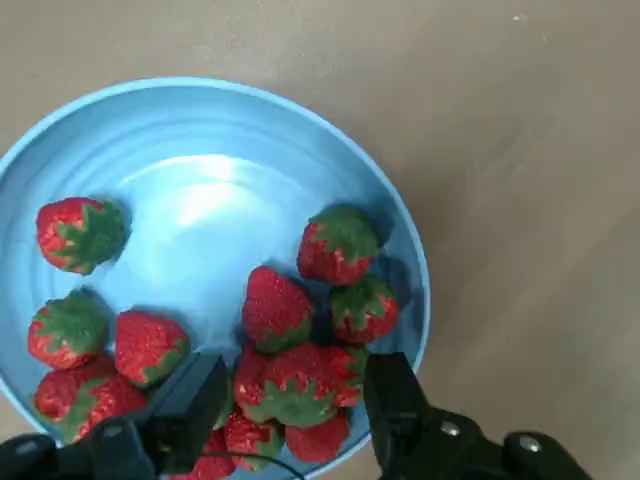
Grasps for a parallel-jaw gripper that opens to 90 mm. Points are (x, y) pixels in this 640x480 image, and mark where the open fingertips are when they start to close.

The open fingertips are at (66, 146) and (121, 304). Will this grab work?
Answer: No

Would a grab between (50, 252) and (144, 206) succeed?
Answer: Yes

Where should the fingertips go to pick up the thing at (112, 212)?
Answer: [[63, 273], [122, 176]]

